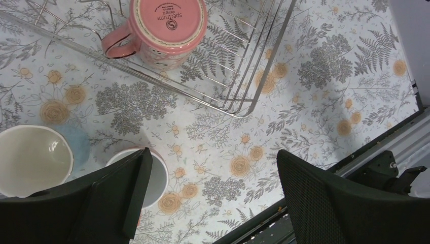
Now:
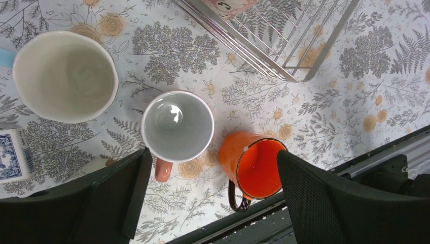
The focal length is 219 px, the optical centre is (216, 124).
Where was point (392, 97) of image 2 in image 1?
[362, 97]
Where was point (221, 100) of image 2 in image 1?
[187, 138]
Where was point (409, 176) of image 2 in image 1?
[399, 171]
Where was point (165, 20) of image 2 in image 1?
[122, 79]
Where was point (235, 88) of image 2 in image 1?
[198, 124]
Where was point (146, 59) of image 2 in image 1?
[111, 116]
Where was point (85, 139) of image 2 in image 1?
hidden
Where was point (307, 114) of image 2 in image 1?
[275, 132]
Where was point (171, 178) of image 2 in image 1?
[153, 216]
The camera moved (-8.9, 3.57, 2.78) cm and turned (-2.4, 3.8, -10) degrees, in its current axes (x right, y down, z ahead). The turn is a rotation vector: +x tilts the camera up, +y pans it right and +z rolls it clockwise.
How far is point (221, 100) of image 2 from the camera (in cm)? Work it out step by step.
In image 1: (187, 138)
Lens distortion: small
With the camera's turn undone = (187, 138) rotated by (2.4, -3.8, 10) degrees = (171, 122)
Disparity in x = 171 - 221 = -50 px
Pixels from centre = 171 - 216 = -45 px
Depth = (focal length × move right - pixels from centre × move ahead) / disparity = (219 × (-8.9) - (-45) × 2.78) / (-50) = (-1949.1 - (-125.1)) / (-50) = -1824 / (-50) = 36.5 cm
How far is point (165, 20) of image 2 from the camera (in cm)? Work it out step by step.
In image 1: (122, 79)
Lens distortion: small
With the camera's turn undone = (122, 79) rotated by (2.4, -3.8, 10) degrees = (114, 50)
Disparity in x = 114 - 165 = -51 px
Pixels from centre = 114 - 216 = -102 px
Depth = (focal length × move right - pixels from centre × move ahead) / disparity = (219 × (-8.9) - (-102) × 2.78) / (-51) = (-1949.1 - (-283.56)) / (-51) = -1665.54 / (-51) = 32.7 cm
